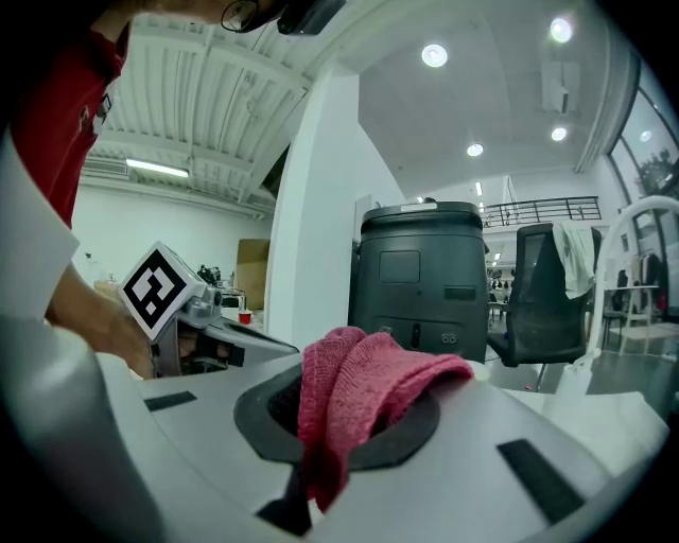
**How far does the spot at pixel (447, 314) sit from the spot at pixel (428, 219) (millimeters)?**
356

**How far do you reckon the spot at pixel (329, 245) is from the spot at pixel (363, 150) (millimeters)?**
2747

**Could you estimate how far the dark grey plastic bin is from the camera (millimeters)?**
549

